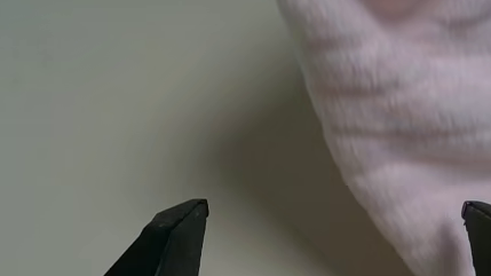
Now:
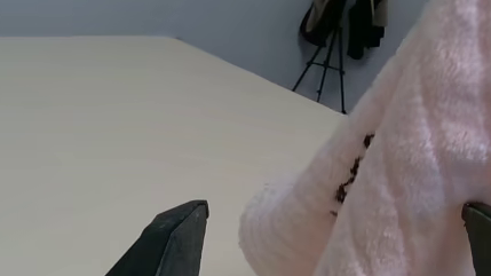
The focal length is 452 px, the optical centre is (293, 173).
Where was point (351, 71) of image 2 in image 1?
out of view
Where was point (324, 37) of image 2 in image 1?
out of view
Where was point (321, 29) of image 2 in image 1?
out of view
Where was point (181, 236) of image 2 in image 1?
on the gripper
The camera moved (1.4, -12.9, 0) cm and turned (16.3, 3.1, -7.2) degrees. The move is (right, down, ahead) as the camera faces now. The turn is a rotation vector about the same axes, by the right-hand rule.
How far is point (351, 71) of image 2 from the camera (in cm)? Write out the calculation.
Match in image 1: out of view, so can't triangulate
Depth ≈ 234.8 cm
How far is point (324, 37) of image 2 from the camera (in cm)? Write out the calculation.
Match in image 1: out of view, so can't triangulate
Depth ≈ 217.1 cm
